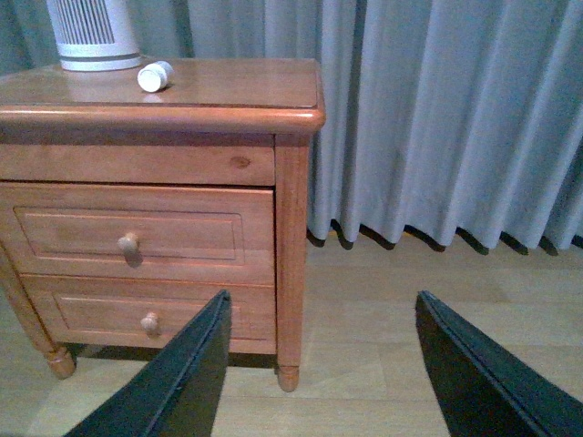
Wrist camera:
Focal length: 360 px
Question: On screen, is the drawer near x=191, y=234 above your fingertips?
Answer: yes

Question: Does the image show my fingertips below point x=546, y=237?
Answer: yes

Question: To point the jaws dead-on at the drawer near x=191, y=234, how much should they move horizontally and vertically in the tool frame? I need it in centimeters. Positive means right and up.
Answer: -14.0, -18.1

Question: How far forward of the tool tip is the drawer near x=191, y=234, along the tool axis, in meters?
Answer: 0.327

